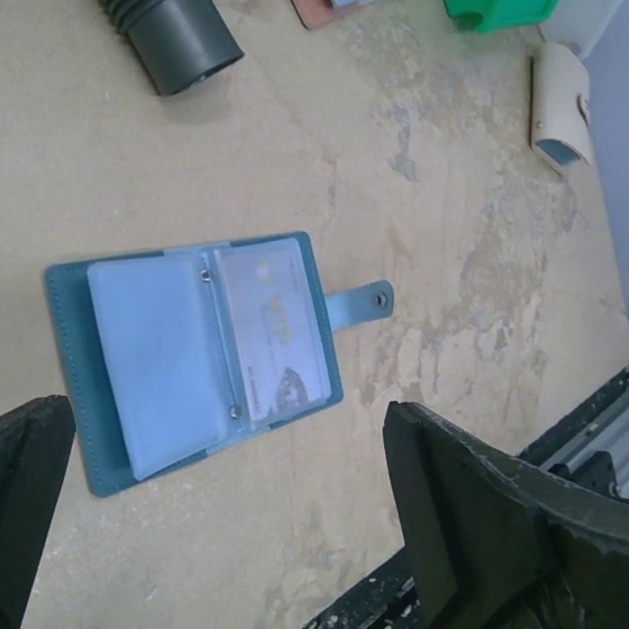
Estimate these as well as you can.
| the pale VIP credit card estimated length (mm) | 95 |
